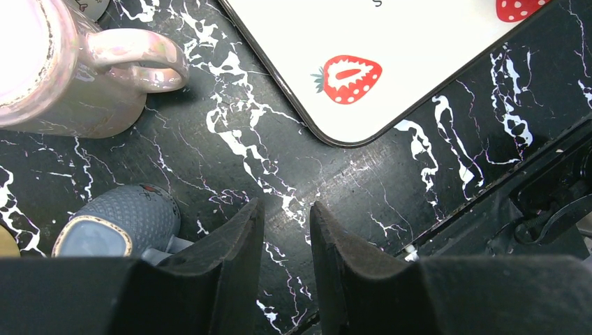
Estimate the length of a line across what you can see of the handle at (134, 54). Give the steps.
True size ≈ 6.6 cm
Endpoints: (92, 33), (187, 80)
Size in pixels = √((187 − 92)² + (80 − 33)²) = 106 px
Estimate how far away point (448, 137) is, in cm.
30.5
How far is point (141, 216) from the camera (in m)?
0.205
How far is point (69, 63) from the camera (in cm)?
15.2
